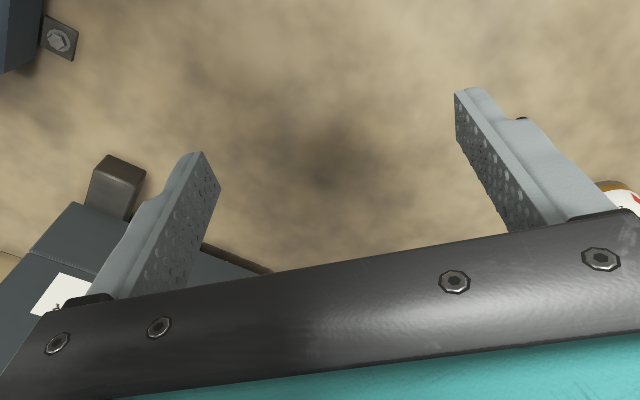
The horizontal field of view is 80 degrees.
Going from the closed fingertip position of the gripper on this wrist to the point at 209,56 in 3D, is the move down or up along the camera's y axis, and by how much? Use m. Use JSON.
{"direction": "up", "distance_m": 0.097}

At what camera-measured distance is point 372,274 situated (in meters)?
0.064

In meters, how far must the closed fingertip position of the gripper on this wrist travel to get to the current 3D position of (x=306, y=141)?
0.215

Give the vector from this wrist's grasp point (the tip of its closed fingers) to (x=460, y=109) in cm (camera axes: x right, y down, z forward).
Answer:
(4.5, -0.9, -2.0)

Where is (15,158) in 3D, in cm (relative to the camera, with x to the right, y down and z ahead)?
(-30.5, -4.2, 38.0)

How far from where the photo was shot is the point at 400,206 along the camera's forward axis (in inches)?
16.09

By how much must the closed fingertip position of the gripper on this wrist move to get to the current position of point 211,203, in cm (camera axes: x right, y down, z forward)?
(-4.6, 2.4, 0.1)

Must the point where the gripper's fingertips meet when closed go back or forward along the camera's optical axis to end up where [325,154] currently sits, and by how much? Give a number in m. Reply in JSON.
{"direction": "forward", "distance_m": 0.220}

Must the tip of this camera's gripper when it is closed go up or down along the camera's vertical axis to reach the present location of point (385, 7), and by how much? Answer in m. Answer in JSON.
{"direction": "up", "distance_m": 0.125}

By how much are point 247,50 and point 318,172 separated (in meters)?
0.133

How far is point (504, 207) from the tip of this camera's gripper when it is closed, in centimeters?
7.1

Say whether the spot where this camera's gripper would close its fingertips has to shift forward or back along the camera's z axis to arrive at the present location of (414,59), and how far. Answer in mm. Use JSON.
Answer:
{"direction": "forward", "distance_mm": 163}

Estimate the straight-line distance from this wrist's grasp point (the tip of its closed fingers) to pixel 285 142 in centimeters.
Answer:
21.8

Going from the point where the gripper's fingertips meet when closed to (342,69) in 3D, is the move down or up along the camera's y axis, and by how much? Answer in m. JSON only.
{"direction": "up", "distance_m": 0.088}

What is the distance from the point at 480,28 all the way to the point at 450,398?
1.046 ft

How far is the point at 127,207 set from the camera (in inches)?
14.89

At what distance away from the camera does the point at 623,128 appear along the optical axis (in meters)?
0.349

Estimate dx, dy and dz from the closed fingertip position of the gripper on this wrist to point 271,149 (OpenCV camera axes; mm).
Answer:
(-50, -27, 217)

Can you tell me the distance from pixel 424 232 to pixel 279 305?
1.276 feet

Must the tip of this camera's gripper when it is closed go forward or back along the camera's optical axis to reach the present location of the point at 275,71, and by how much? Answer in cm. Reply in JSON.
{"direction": "forward", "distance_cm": 17.1}
